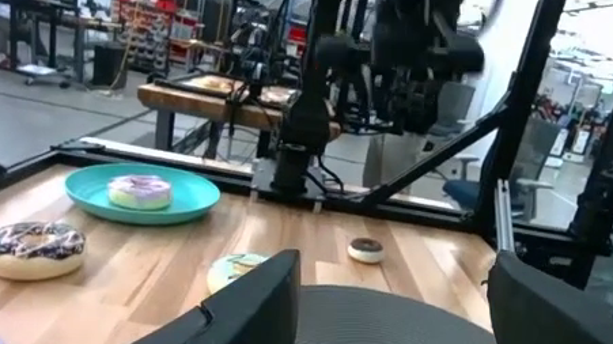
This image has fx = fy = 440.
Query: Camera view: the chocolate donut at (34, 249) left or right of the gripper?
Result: From what I can see, left.
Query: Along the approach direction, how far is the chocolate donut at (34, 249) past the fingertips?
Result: Around 26.3 centimeters to go.
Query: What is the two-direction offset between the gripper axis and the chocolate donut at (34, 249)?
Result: It's 31.2 centimeters to the left and 12.6 centimeters down in the gripper's frame.
